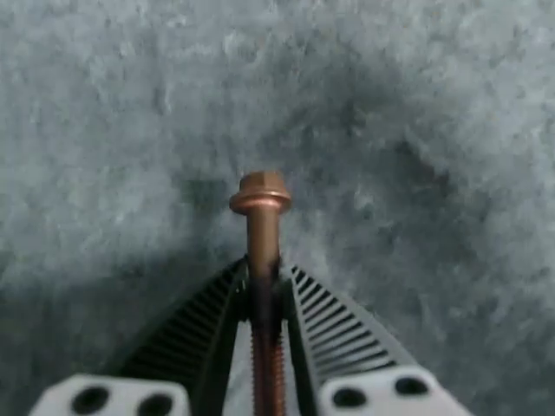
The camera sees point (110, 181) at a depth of 15 cm.
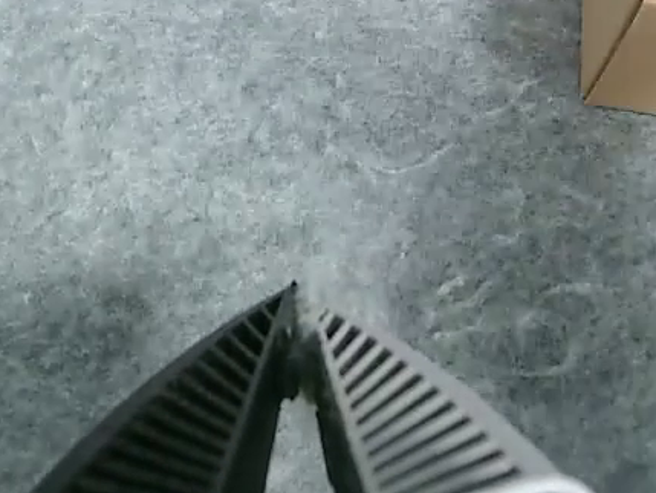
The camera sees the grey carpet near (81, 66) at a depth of 24 cm.
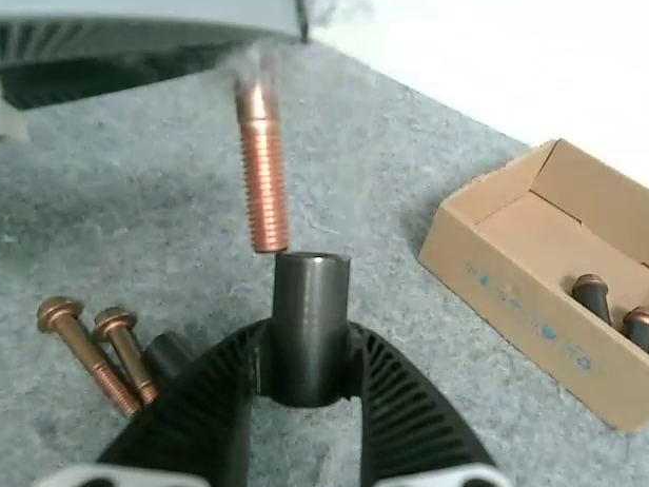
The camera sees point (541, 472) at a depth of 23 cm.
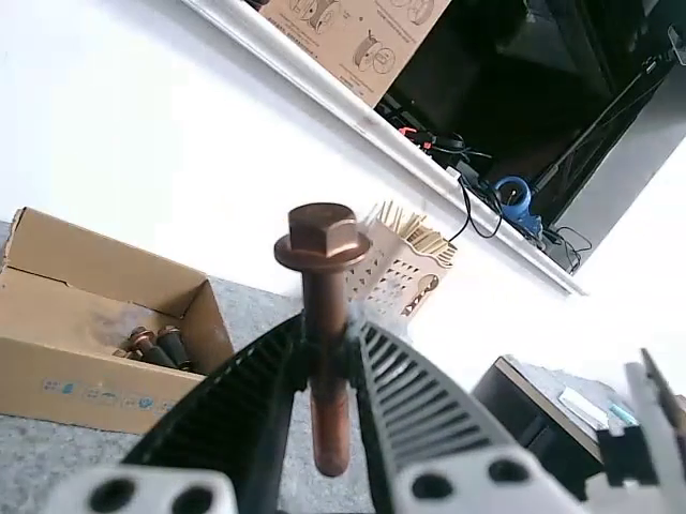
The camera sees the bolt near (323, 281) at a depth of 11 cm.
